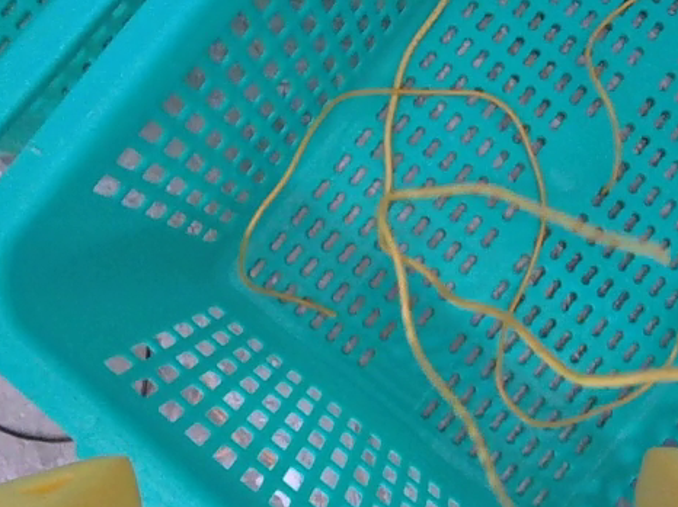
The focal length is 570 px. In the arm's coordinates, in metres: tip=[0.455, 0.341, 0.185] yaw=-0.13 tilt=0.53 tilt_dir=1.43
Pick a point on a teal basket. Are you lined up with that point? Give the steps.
Teal basket: at (74, 265)
Going straight down, the gripper lands at: (383, 378)
Gap right in the image ≈ -0.093 m
Gap up in the image ≈ 0.044 m
Image right, in the arm's axes = (cos(yaw), sin(yaw)) = (cos(-0.13), sin(-0.13)) = (0.992, -0.130)
Image up, in the arm's axes = (-sin(yaw), cos(yaw)) = (0.130, 0.992)
Move = gap right × image right + gap up × image up = -0.093 × (0.992, -0.130) + 0.044 × (0.130, 0.992) = (-0.087, 0.056) m
Goal = tip + move = (0.455, 0.341) + (-0.087, 0.056) = (0.368, 0.397) m
Distance to move = √((-0.087)² + 0.056²) = 0.103 m
Lined up (within 0.02 m)? 0.103 ≥ 0.02, so no
